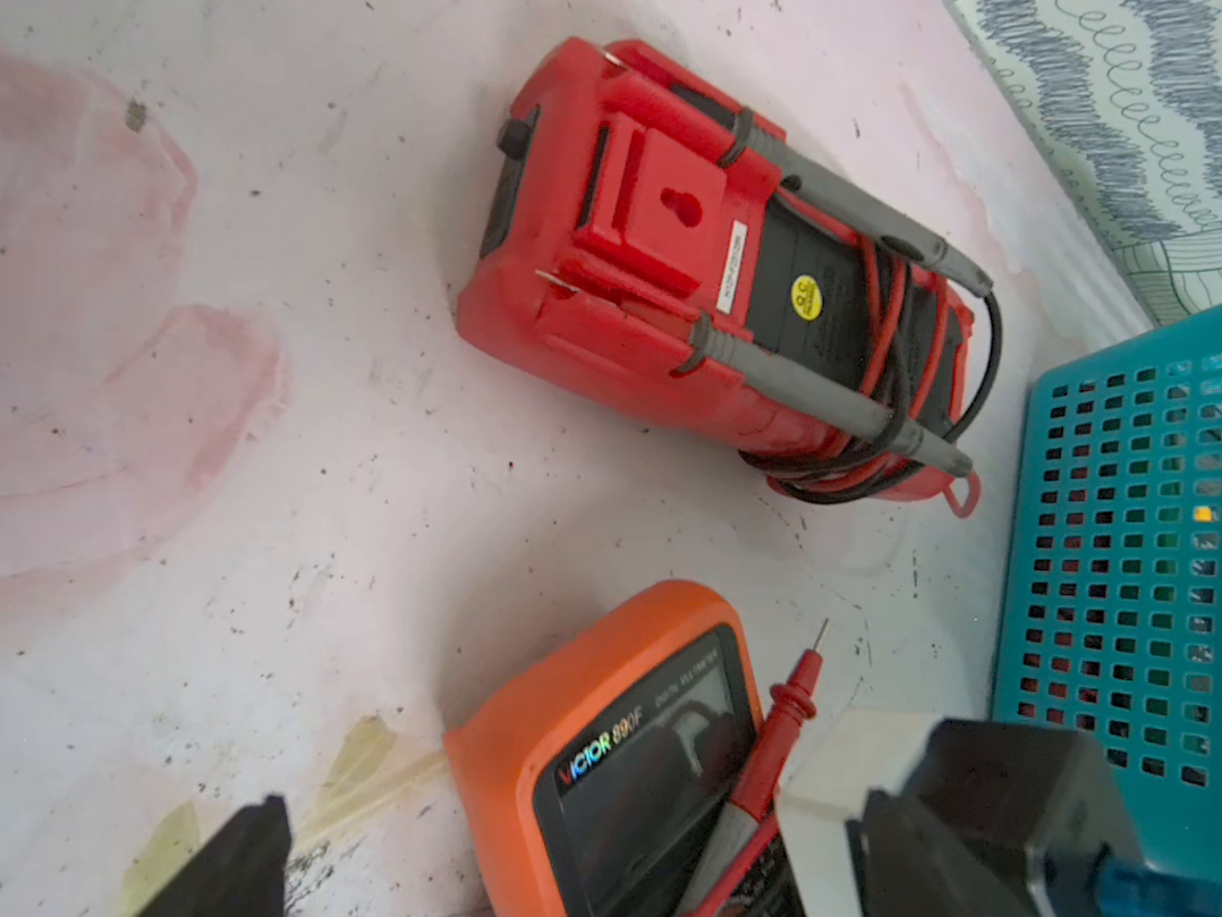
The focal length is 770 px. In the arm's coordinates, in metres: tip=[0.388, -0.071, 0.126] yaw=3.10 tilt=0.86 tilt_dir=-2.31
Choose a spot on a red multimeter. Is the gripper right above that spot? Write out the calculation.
Red multimeter: at (684, 273)
Spot straight below the gripper: (304, 700)
Offset right in the image ≈ 0.071 m
Offset up in the image ≈ 0.097 m
Image right, in the arm's axes = (cos(yaw), sin(yaw)) = (cos(3.10), sin(3.10)) = (-0.999, 0.042)
Image up, in the arm's axes = (-sin(yaw), cos(yaw)) = (-0.042, -0.999)
Move = offset right × image right + offset up × image up = 0.071 × (-0.999, 0.042) + 0.097 × (-0.042, -0.999) = (-0.075, -0.094) m
Goal = tip + move = (0.388, -0.071) + (-0.075, -0.094) = (0.313, -0.165) m
Distance to move = √((-0.075)² + (-0.094)²) = 0.120 m
Lined up (within 0.02 m)? 0.120 ≥ 0.02, so no
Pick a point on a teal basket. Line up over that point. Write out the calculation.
Teal basket: at (1154, 520)
Spot straight below the gripper: (304, 700)
Offset right in the image ≈ 0.336 m
Offset up in the image ≈ 0.042 m
Image right, in the arm's axes = (cos(yaw), sin(yaw)) = (cos(3.10), sin(3.10)) = (-0.999, 0.042)
Image up, in the arm's axes = (-sin(yaw), cos(yaw)) = (-0.042, -0.999)
Move = offset right × image right + offset up × image up = 0.336 × (-0.999, 0.042) + 0.042 × (-0.042, -0.999) = (-0.337, -0.028) m
Goal = tip + move = (0.388, -0.071) + (-0.337, -0.028) = (0.051, -0.099) m
Distance to move = √((-0.337)² + (-0.028)²) = 0.338 m
Already lined up (within 0.02 m)? 0.338 ≥ 0.02, so no
